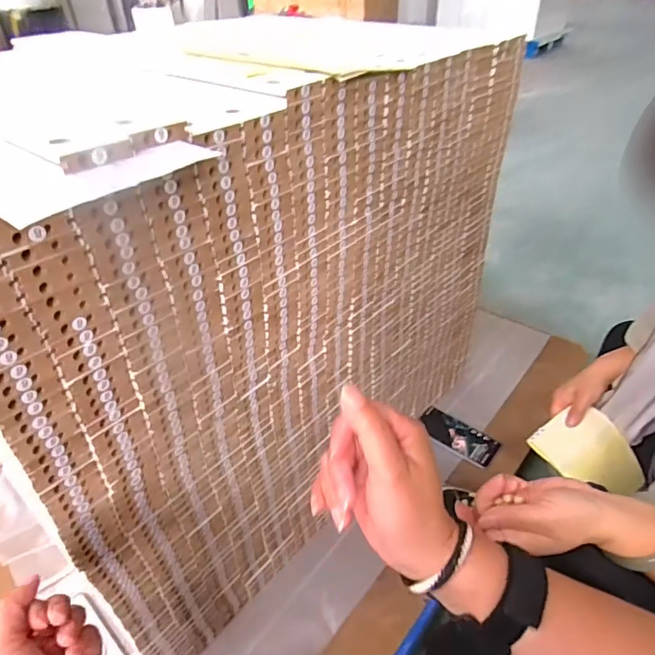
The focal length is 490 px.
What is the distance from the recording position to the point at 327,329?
2.069 ft

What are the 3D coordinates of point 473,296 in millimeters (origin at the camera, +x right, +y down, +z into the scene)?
(291, -63, 985)

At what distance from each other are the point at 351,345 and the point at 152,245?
36.9 cm

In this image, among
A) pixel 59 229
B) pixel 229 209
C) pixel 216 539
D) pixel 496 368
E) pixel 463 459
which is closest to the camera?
pixel 59 229

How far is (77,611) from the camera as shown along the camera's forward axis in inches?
14.94

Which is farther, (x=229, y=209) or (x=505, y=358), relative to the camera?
(x=505, y=358)

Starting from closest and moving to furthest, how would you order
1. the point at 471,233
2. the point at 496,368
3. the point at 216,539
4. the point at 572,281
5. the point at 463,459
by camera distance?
the point at 216,539 < the point at 471,233 < the point at 463,459 < the point at 496,368 < the point at 572,281

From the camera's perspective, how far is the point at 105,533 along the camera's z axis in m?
0.474

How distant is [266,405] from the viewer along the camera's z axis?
0.595 metres

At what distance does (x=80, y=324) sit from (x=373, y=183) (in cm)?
35.9

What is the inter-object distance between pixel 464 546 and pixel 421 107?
0.488 m

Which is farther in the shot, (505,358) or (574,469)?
(505,358)

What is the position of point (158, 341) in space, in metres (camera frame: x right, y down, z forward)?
(-0.145, 0.012, 0.424)

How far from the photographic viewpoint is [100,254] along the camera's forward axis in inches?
13.84

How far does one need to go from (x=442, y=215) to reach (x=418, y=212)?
0.078 m

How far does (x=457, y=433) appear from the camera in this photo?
1.020 m

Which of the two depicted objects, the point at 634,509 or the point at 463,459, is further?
the point at 463,459

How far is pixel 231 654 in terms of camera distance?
2.318 feet

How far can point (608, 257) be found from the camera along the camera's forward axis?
6.106 ft

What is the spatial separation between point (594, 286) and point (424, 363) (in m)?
1.105

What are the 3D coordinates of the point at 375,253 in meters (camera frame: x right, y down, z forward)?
(0.063, -0.097, 0.644)

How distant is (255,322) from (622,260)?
169.9 centimetres

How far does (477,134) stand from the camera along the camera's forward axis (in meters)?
0.734
